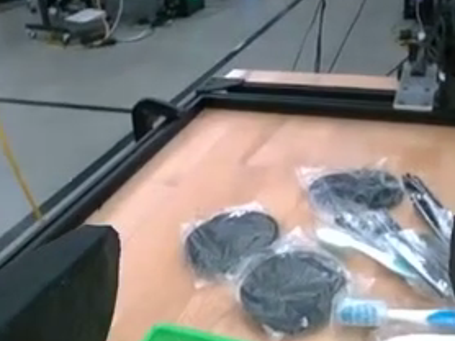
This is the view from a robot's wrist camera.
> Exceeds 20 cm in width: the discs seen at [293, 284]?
No.
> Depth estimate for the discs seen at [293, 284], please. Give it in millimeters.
424 mm.
